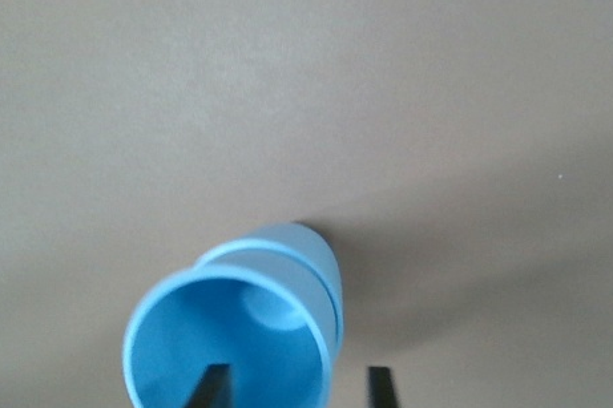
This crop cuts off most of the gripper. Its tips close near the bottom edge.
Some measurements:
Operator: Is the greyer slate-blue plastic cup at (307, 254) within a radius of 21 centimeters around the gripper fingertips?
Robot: yep
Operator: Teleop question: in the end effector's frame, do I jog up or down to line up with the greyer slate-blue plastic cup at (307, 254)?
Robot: up
